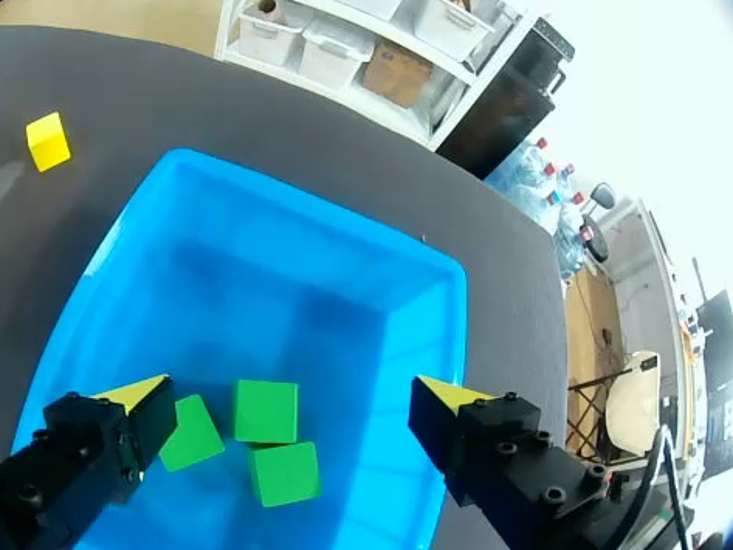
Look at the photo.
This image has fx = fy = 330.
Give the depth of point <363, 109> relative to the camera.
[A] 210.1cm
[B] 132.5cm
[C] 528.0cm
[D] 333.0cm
[B] 132.5cm
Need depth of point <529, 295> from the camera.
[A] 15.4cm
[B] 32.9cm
[B] 32.9cm
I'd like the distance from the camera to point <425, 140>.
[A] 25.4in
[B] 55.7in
[B] 55.7in
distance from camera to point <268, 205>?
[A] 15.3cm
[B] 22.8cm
[A] 15.3cm
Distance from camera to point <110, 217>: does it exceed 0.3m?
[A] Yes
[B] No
[B] No
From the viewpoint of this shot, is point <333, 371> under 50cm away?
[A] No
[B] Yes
[B] Yes
